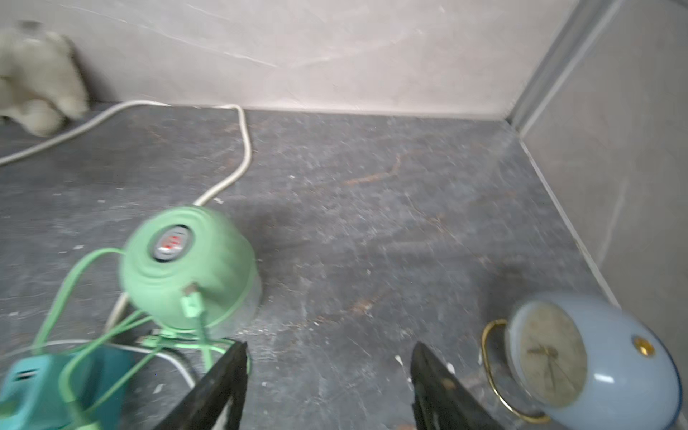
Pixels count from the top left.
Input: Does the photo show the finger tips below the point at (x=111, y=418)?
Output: No.
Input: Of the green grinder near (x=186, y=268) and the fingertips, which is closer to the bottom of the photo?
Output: The fingertips are closer to the bottom edge than the green grinder near (x=186, y=268).
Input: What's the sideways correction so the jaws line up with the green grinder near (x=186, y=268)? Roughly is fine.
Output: 4 in left.
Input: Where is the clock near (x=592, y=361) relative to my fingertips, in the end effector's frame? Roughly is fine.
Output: Go 7 in right, 2 in down and 1 in forward.
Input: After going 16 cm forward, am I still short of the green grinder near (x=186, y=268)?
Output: no
